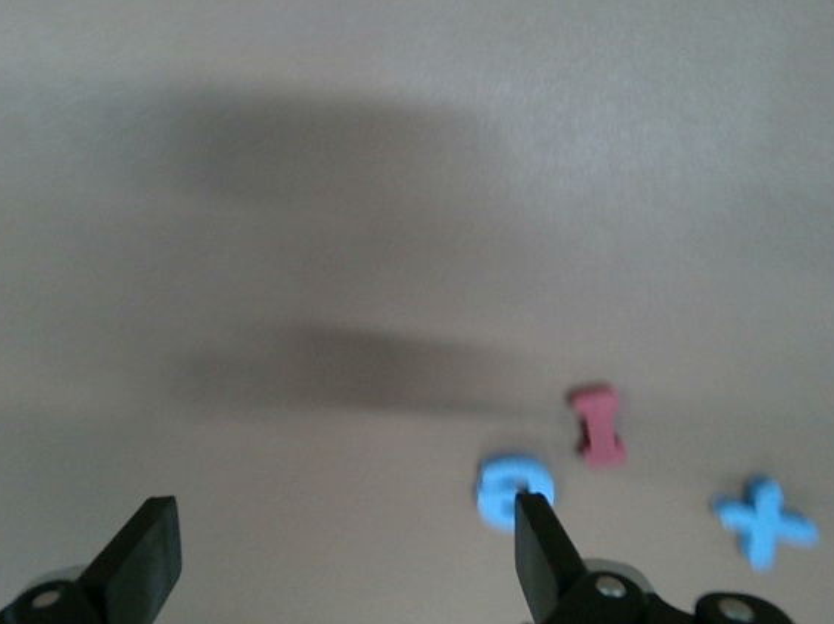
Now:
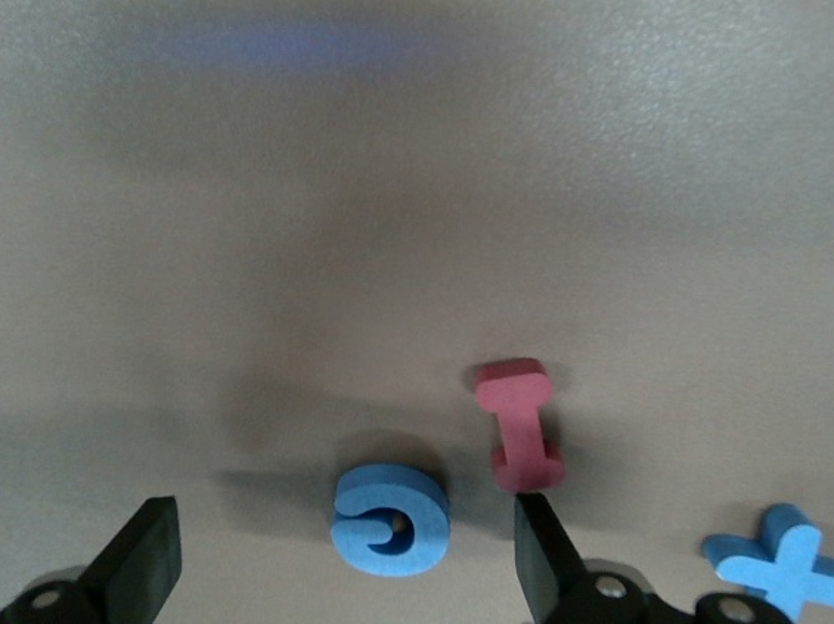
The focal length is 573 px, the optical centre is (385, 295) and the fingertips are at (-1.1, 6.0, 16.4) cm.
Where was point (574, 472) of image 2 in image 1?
[632, 456]
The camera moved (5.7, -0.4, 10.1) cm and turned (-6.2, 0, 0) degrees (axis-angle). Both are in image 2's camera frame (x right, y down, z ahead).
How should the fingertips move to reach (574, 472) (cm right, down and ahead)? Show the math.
Same point in image 1: (632, 456)
Lens distortion: small
With the camera's turn undone = (632, 456) rotated by (6.2, 0, 0) degrees = (626, 391)
Shift in y = 391 - 472 = -81 px
Pixels from centre = 391 - 295 = 96 px
Depth = (focal length * move down - pixels from centre * move ahead) / shift = (573 * (-0.4) - 96 * 10.1) / (-81) = (-229.2 - 969.6) / (-81) = -1198.8 / (-81) = 14.8 cm
Right of the camera = (x - centre x) * depth / focal length = (574 - 385) * 14.8 / 573 = 4.9 cm
Down from the camera = (y - centre y) * depth / focal length = (472 - 295) * 14.8 / 573 = 4.6 cm
Offset = (right, down, depth) - fingertips = (4.9, 4.6, 14.8) - (-1.1, 6.0, 16.4) = (6.0, -1.4, -1.6) cm
Would closing now pinch that exact spot? no
